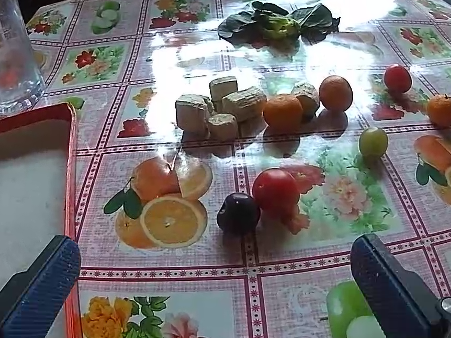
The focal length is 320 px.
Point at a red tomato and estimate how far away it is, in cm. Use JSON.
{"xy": [274, 188], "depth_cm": 20.2}
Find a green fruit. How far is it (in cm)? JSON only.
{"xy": [373, 142], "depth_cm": 23.9}
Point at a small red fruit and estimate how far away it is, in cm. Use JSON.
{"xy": [396, 77], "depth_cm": 31.0}
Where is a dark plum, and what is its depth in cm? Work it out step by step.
Position in the image: (239, 212)
Edges: (229, 233), (250, 195)
Size in pixels = √((250 − 229)² + (233 − 195)²) = 43 px
True size ≈ 2.7 cm
Distance from the camera = focal length × true size ÷ size in pixels = 320 × 2.7 ÷ 43 = 20.1 cm
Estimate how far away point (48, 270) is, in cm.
8.4
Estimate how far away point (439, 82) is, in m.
0.33
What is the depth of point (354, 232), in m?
0.20
